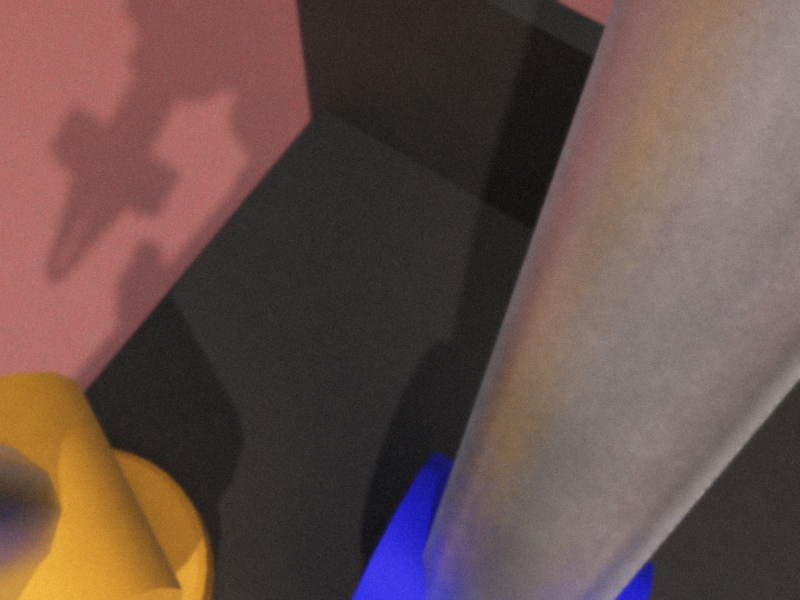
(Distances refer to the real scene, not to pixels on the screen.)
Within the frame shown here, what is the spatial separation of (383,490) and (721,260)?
434mm

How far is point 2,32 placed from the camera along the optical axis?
1905 millimetres

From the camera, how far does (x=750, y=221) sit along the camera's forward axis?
201mm

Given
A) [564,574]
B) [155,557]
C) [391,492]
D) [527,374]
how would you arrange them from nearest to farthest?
[527,374] < [564,574] < [155,557] < [391,492]

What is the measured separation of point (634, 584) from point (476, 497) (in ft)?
0.48

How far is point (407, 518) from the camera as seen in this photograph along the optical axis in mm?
468

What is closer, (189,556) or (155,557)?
(155,557)

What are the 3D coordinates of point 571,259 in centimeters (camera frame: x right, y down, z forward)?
(4.1, -1.0, 24.8)

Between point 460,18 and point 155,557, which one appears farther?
point 460,18

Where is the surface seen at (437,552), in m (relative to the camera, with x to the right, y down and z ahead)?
(0.015, 0.103, 0.425)

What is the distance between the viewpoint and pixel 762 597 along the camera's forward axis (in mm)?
599

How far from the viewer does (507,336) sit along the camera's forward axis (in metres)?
0.30

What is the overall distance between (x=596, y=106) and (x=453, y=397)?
1.427ft

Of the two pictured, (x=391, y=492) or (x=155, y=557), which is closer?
(x=155, y=557)

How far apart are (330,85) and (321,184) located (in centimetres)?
6.6

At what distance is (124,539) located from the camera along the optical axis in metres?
0.46

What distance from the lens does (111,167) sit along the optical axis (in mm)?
1793

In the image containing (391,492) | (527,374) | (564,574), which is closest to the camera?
(527,374)

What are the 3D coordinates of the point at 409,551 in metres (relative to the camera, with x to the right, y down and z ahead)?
(0.004, 0.111, 0.462)

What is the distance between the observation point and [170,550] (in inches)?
22.55

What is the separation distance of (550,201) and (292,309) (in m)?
0.42

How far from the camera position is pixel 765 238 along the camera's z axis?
0.669 feet

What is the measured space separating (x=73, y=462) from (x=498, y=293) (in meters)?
0.30
